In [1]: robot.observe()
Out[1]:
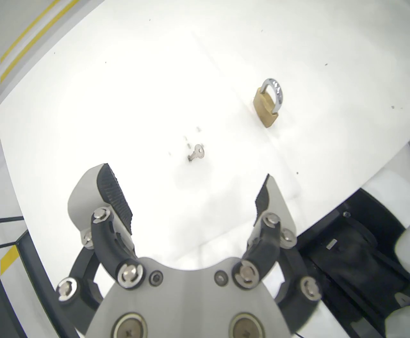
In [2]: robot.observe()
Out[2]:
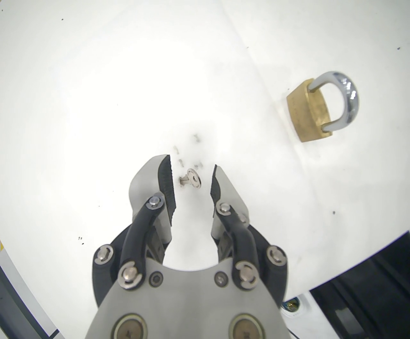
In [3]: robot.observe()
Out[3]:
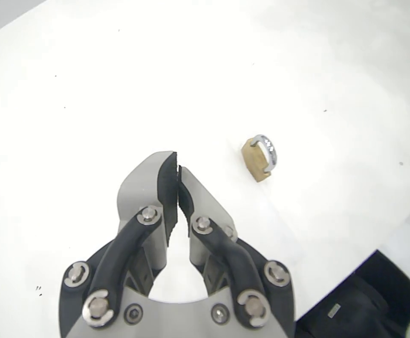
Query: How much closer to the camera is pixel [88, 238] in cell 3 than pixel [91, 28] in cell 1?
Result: 8.5 cm
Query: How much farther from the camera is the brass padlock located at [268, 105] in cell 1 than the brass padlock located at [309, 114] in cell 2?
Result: 7.6 cm
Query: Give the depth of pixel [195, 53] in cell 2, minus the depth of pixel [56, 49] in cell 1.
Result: -16.4 cm
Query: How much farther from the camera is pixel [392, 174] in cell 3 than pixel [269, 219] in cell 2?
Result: 11.3 cm
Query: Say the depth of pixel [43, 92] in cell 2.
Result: About 17.9 cm
